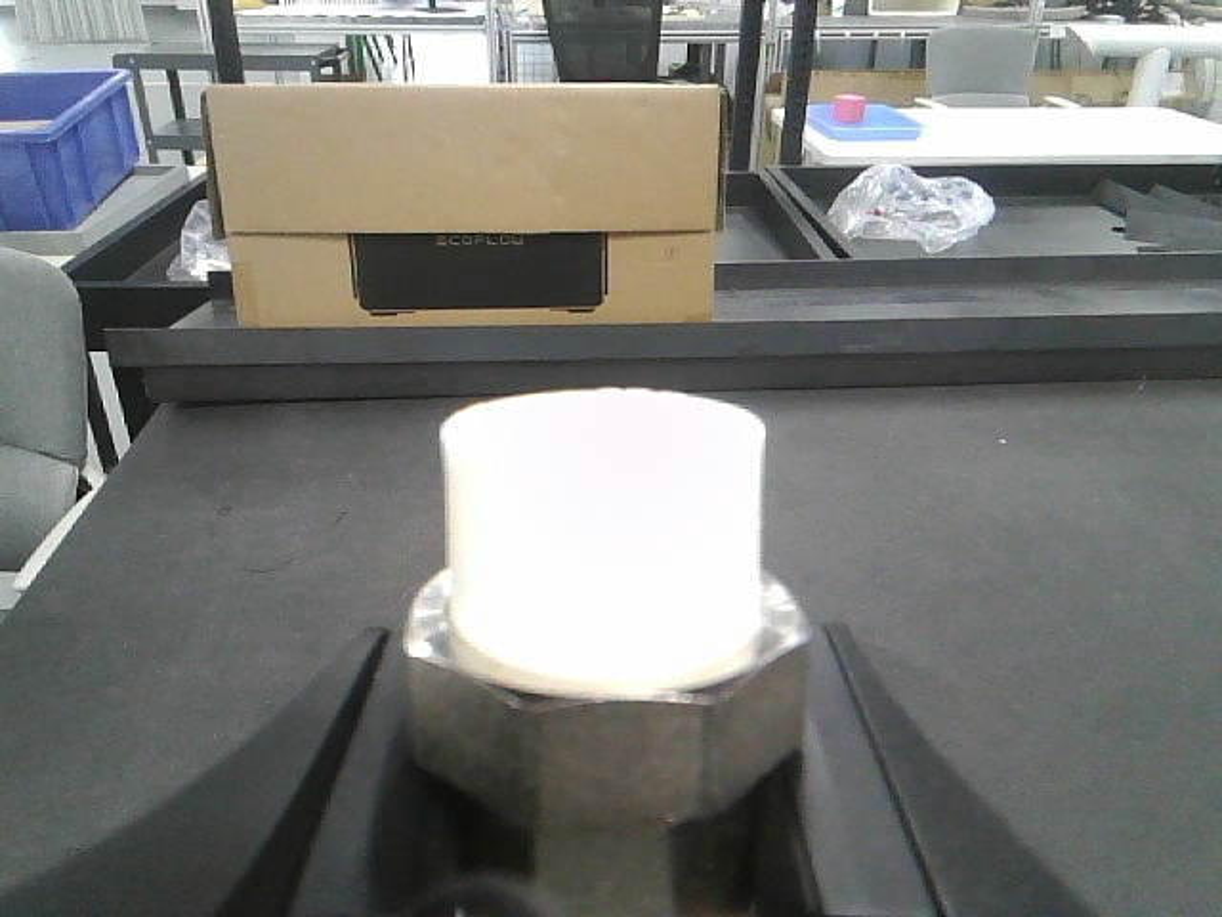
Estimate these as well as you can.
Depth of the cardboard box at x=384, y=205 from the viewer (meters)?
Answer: 0.876
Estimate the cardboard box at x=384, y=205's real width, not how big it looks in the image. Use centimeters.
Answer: 21.7
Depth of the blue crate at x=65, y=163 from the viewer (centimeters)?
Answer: 139.5
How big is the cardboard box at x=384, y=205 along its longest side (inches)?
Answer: 18.0
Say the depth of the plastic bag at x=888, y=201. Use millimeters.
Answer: 1430
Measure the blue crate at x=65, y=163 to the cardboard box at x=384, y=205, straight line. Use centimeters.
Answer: 79.7
